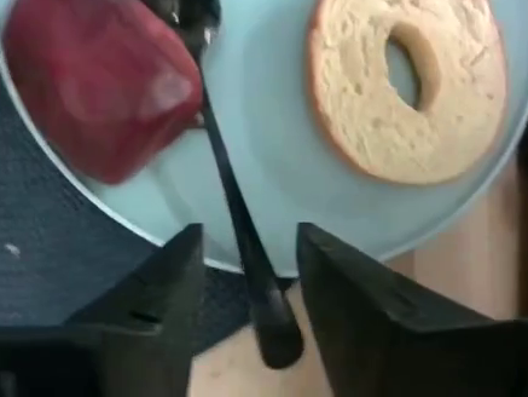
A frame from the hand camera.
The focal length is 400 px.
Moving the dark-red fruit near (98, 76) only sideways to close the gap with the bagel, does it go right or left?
right

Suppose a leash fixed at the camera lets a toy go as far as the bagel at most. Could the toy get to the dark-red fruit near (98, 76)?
yes

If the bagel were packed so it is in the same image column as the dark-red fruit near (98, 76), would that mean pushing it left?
yes

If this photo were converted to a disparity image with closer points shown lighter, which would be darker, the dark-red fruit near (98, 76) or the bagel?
the bagel

